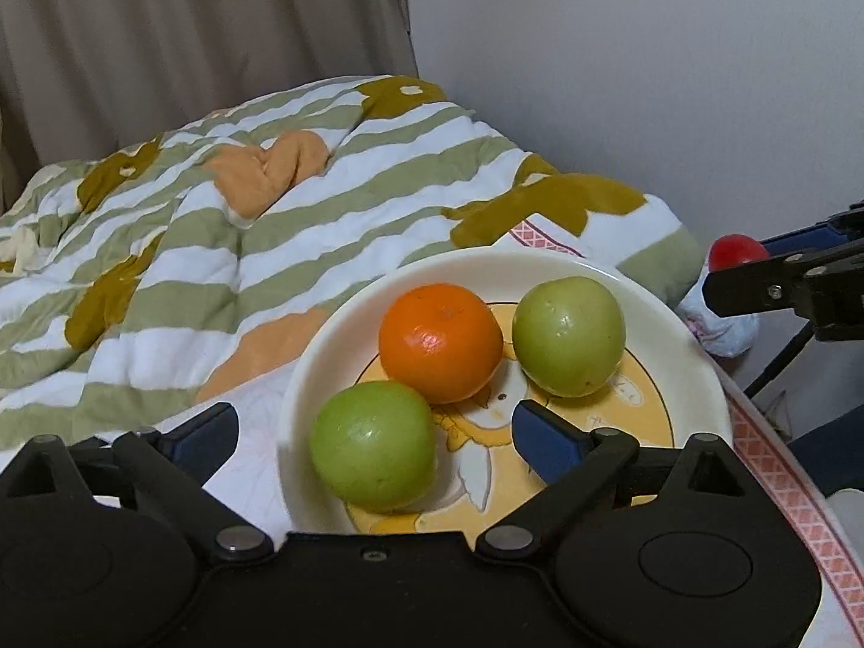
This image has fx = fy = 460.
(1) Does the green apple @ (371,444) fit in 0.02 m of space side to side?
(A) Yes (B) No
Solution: (B)
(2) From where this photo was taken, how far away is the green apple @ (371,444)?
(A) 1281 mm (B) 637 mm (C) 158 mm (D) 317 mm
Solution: (C)
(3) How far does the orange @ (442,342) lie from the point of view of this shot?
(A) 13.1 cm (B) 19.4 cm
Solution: (B)
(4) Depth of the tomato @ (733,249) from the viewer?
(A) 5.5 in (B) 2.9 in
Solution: (A)
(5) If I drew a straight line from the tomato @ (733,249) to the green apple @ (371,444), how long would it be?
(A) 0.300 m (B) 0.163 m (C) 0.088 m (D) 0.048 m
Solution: (B)
